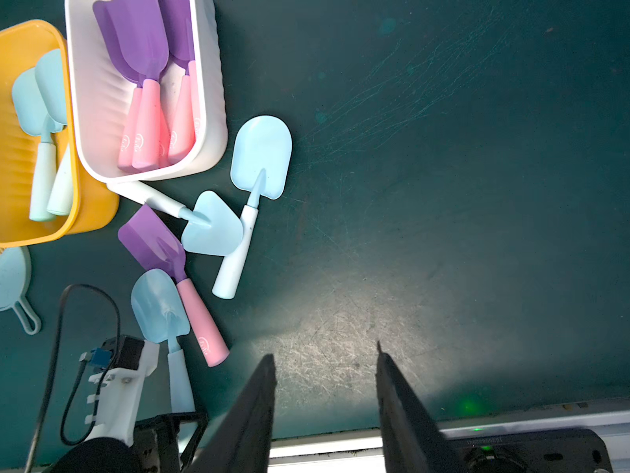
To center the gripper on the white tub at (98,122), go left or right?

left

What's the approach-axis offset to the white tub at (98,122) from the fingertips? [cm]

27.2

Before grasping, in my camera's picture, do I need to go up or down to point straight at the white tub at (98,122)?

up

